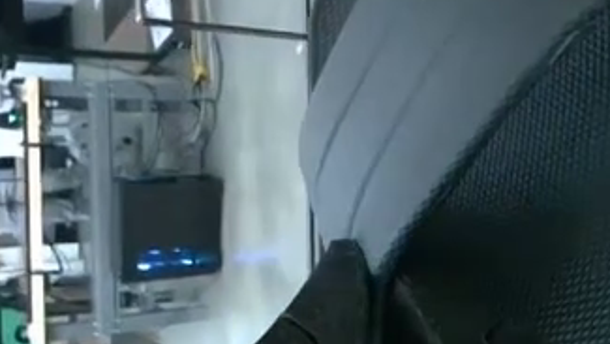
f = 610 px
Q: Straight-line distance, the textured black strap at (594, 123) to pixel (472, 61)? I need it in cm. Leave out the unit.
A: 5
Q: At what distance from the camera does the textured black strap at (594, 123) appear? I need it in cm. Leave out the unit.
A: 14
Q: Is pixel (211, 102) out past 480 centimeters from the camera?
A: no
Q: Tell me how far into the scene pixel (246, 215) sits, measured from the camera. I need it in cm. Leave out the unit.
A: 274
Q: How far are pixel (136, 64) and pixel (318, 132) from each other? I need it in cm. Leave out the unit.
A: 378
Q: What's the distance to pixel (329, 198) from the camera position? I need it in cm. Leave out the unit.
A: 12
